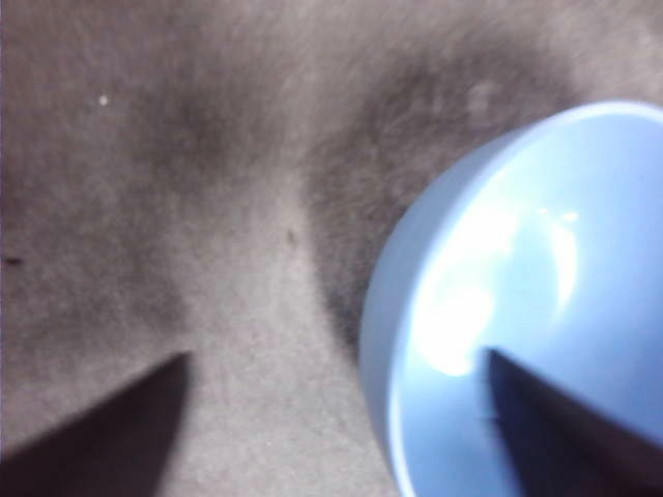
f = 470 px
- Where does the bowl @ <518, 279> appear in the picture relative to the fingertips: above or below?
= above
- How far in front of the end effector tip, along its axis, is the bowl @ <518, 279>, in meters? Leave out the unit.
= 0.055
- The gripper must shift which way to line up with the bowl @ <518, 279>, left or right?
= right
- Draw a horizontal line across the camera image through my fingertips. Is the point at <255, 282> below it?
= no
